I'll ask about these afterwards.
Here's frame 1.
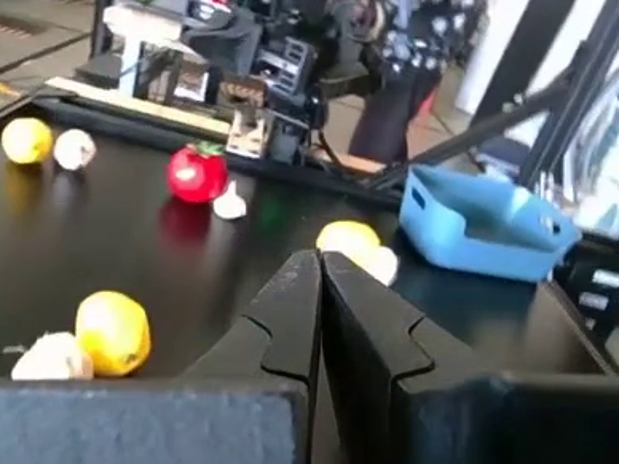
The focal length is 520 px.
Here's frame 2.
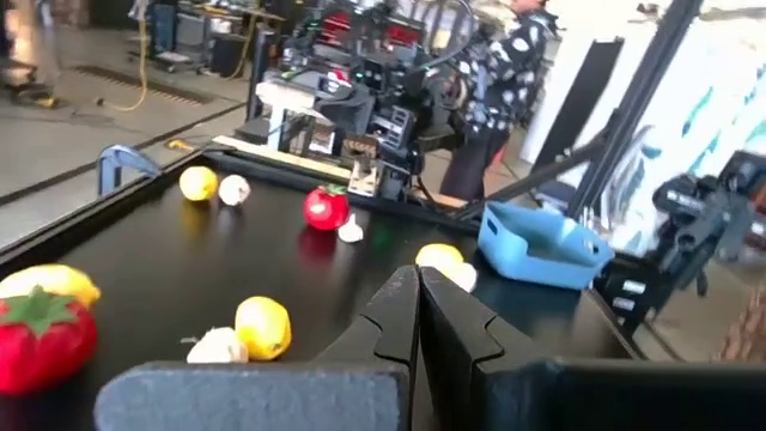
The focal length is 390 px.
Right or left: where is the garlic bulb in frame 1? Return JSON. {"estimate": "left"}
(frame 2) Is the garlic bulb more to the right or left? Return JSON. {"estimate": "left"}
